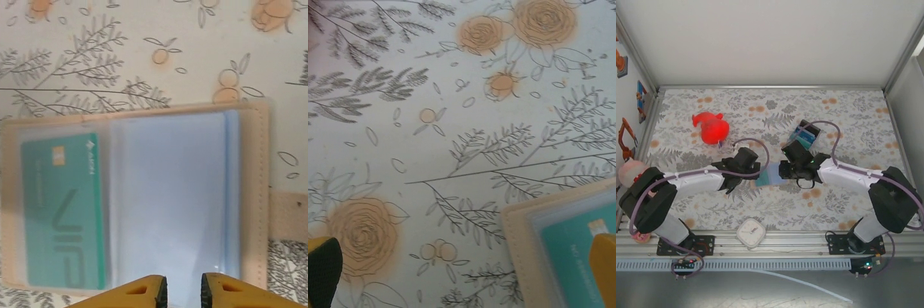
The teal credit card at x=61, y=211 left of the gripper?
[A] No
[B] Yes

B

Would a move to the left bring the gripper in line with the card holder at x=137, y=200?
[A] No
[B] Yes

B

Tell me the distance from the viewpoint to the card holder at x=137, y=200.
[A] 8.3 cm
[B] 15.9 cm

B

